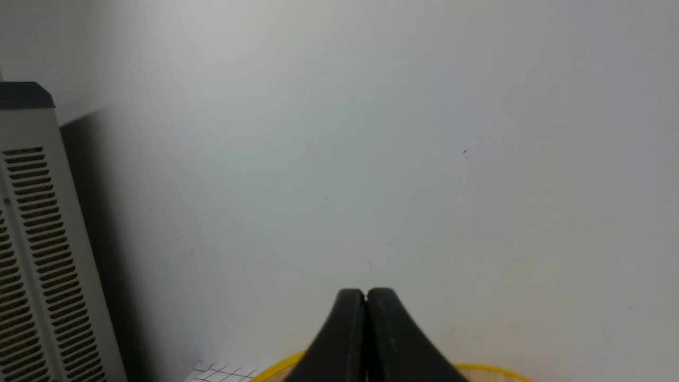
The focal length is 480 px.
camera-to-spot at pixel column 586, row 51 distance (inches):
11.6
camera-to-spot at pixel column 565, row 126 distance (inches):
12.2
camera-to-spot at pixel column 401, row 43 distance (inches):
13.4
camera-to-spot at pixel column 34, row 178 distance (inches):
18.3
